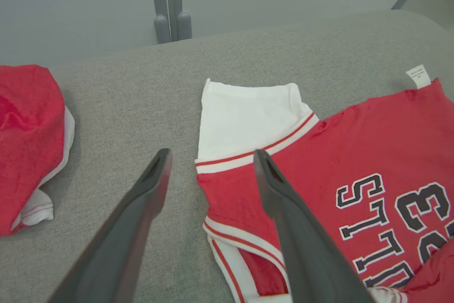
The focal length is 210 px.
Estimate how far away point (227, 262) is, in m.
0.187
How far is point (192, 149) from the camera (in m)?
0.239
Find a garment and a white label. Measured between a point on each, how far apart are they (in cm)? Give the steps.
Garment: at (5, 124), depth ~ 17.9 cm
White label: at (416, 73), depth ~ 29.1 cm
Gap in the image plane ~ 50.4 cm
Depth gap = 29.1 - 17.9 = 11.2 cm
Total distance = sqrt(gap in the image plane**2 + depth gap**2) = sqrt(50.4**2 + 11.2**2) = 51.6 cm
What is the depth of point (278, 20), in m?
0.709
